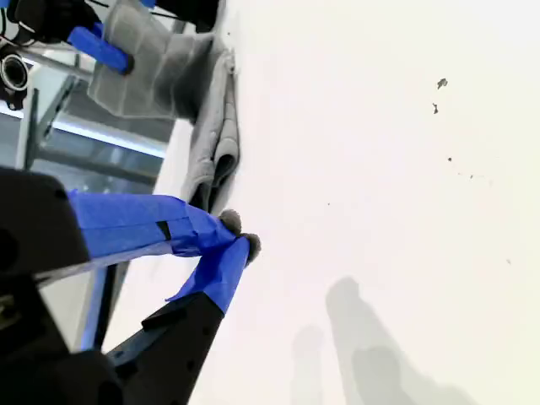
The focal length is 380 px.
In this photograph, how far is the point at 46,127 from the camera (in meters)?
2.325

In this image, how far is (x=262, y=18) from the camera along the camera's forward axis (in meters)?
0.361

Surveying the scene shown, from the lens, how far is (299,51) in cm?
26.2

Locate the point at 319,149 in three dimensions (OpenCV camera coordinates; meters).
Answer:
(0.025, -0.028, 0.202)

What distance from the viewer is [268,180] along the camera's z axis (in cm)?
25.3

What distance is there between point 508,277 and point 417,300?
1.20 inches

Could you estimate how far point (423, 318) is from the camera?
119mm

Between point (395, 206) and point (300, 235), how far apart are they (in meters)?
0.066

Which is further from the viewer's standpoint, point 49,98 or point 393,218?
point 49,98

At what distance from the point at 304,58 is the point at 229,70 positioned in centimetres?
19.8

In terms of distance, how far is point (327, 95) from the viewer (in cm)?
20.8

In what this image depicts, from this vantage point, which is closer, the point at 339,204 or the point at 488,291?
the point at 488,291

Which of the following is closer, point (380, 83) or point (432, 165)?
point (432, 165)

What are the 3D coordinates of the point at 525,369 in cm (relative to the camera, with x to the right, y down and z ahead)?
(5.9, 3.9, 8.9)

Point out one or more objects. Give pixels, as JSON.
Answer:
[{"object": "towel", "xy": [156, 71]}]

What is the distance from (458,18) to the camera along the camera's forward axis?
13.5 cm

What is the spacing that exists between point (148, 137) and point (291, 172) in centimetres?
266.8

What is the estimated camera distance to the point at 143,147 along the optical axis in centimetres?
267.0
